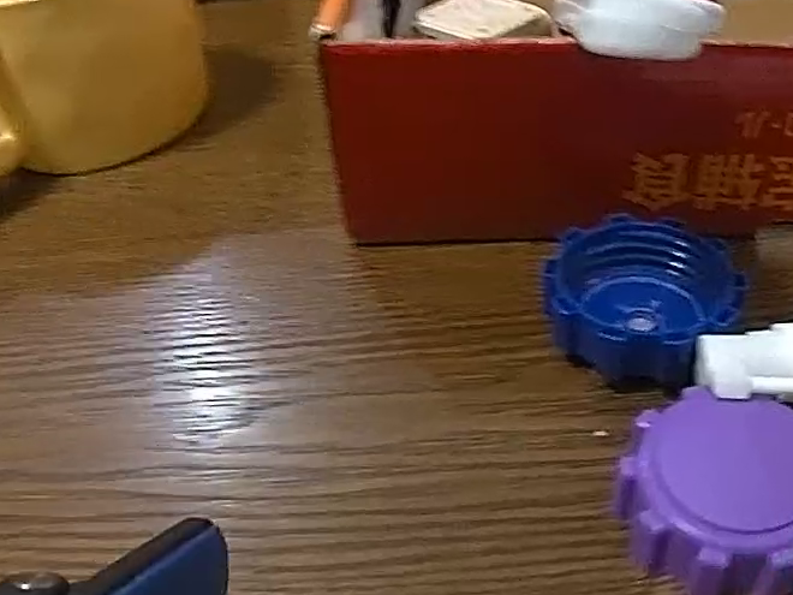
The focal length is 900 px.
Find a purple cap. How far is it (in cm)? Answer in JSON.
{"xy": [722, 482], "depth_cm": 18.8}
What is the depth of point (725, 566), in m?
0.176
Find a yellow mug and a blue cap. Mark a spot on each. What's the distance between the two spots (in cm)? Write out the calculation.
Yellow mug: at (82, 37), depth: about 28.8 cm
Blue cap: at (628, 287), depth: about 25.2 cm
Offset in the image plane: about 20.9 cm
Depth offset = 28.8 - 25.2 = 3.6 cm
Total distance = sqrt(offset in the image plane^2 + depth offset^2) = sqrt(20.9^2 + 3.6^2) = 21.2 cm
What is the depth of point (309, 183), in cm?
31.2
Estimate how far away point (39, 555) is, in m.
0.191
